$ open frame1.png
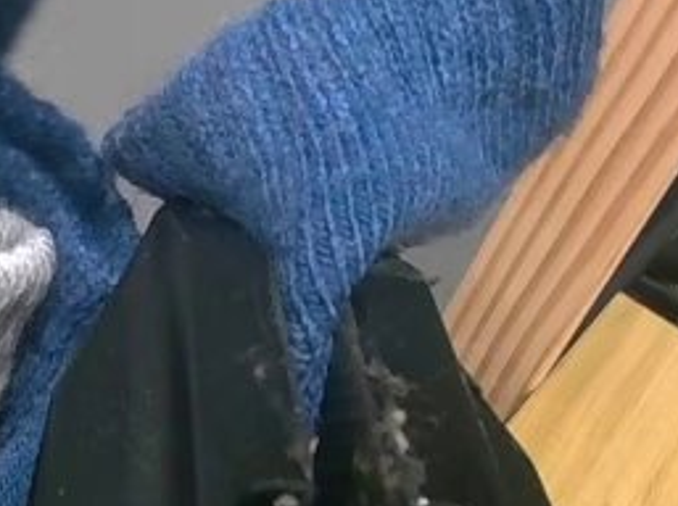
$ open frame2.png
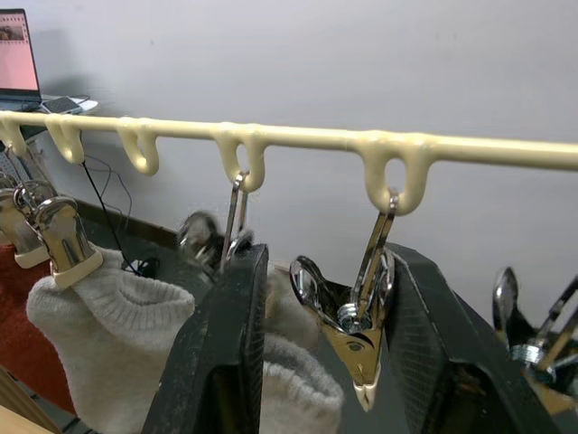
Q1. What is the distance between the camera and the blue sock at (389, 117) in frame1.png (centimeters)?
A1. 7.8 centimeters

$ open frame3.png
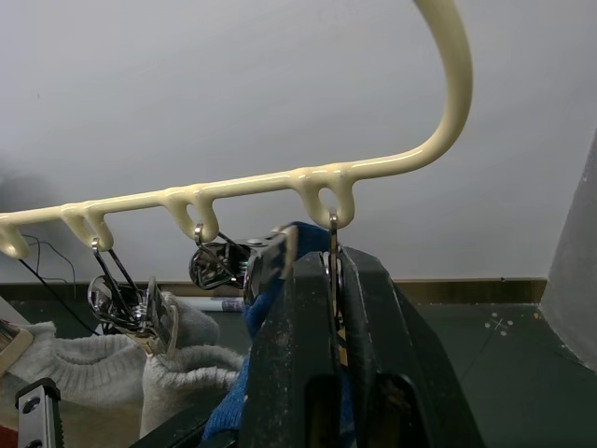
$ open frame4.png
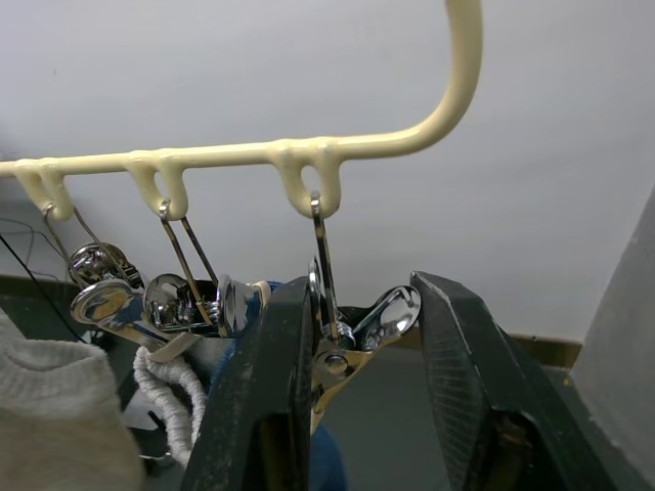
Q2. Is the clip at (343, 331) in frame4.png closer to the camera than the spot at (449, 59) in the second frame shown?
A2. yes

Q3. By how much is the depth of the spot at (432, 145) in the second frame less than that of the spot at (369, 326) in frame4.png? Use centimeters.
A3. 2.9 centimeters

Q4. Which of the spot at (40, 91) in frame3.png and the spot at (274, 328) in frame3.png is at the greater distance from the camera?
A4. the spot at (40, 91) in frame3.png

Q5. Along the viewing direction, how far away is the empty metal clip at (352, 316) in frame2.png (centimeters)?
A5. 9.2 centimeters

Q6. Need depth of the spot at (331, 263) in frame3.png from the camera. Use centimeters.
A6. 9.4 centimeters

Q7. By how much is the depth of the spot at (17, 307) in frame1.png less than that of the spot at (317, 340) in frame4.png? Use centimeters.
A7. 2.6 centimeters

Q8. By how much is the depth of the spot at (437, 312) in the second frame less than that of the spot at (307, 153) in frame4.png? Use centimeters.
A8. 3.3 centimeters

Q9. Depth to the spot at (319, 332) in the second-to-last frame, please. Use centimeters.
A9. 6.5 centimeters

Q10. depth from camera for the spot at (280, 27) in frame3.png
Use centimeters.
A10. 69.3 centimeters

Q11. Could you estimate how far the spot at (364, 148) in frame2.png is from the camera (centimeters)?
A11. 8.3 centimeters

